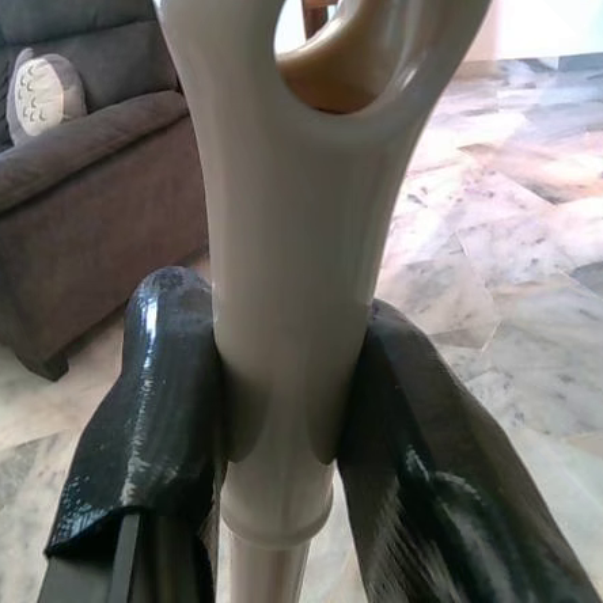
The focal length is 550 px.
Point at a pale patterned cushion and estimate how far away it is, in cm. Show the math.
Pixel: (49, 88)
Edge pixels: (7, 103), (78, 72)
Apparent size = √((78 - 7)² + (103 - 72)²) = 77 px
True size ≈ 21.4 cm
Distance from the camera = focal length × true size / apparent size = 550 × 21.4 / 77 = 152.9 cm
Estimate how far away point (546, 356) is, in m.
1.10
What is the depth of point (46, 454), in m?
1.15
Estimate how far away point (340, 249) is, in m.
0.06
